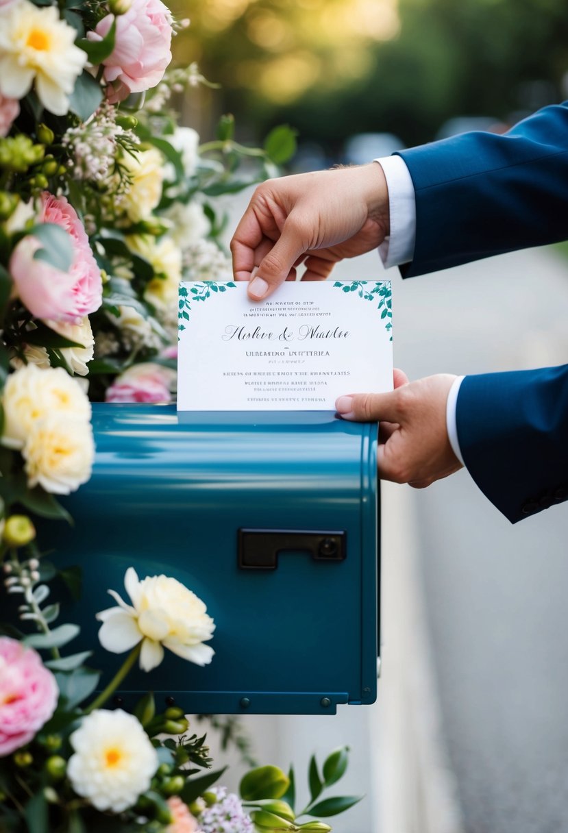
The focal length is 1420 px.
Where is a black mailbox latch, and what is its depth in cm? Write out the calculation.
Position in the image: (287, 542)
Opposite edges: (238, 549), (344, 542)
Apparent size = √((344 - 238)² + (549 - 542)²) = 106 px
Actual size ≈ 8.1 cm
Distance from the camera = focal length × actual size / apparent size = 1420 × 8.1 / 106 = 108.5 cm
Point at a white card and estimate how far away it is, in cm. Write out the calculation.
Position in the image: (282, 346)
Opposite edges: (179, 354), (390, 336)
Apparent size = √((390 - 179)² + (354 - 336)²) = 212 px
Actual size ≈ 17.7 cm
Distance from the camera = focal length × actual size / apparent size = 1420 × 17.7 / 212 = 118.6 cm
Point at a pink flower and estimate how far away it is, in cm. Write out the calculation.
Position in the image: (51, 280)
Opposite edges: (46, 192), (63, 320)
Apparent size = √((63 - 46)² + (320 - 192)²) = 129 px
Actual size ≈ 8.9 cm
Distance from the camera = focal length × actual size / apparent size = 1420 × 8.9 / 129 = 98.0 cm
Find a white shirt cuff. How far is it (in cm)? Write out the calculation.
Position in the image: (399, 212)
Opposite edges: (397, 156), (400, 264)
Apparent size = √((400 - 397)² + (264 - 156)²) = 108 px
Actual size ≈ 10.4 cm
Distance from the camera = focal length × actual size / apparent size = 1420 × 10.4 / 108 = 136.7 cm
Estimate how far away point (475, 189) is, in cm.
136.6
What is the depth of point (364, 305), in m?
1.190
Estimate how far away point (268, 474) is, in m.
1.087
